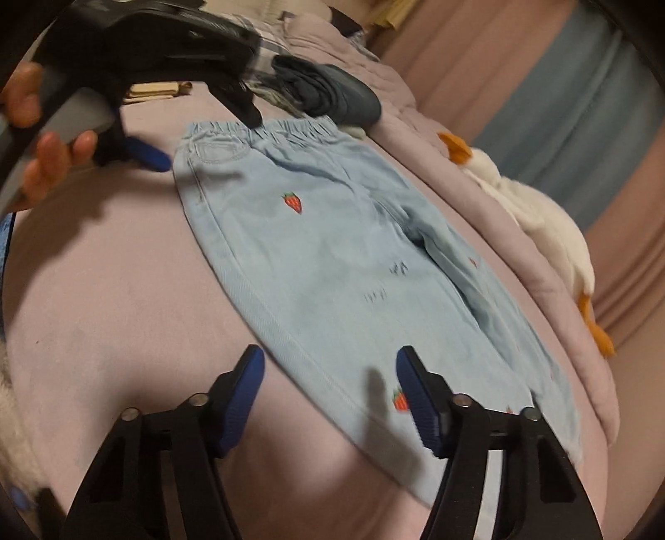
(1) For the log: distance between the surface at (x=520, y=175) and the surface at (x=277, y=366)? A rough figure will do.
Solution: approx. 143 centimetres
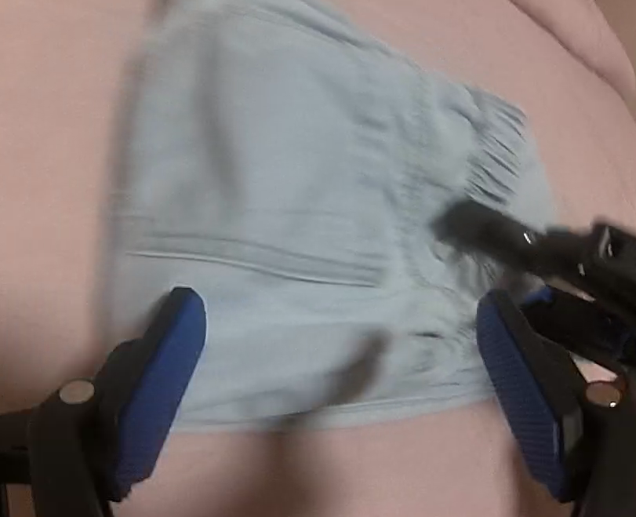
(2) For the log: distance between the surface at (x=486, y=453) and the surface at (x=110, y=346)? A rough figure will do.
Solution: approx. 17 centimetres
